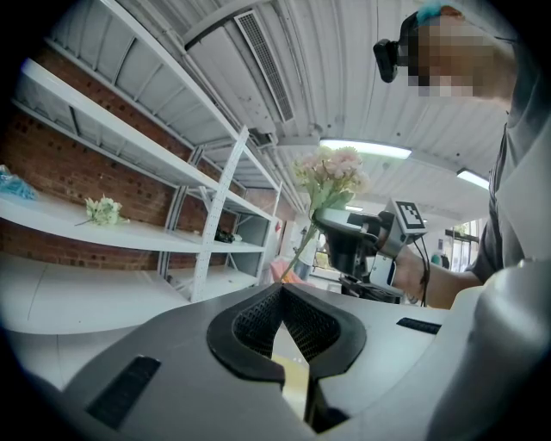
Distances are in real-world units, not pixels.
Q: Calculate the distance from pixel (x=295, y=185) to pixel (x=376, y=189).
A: 2.29 m.
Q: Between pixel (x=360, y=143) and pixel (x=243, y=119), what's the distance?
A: 1.52 m.
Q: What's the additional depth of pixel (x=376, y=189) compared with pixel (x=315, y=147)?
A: 1.05 m.
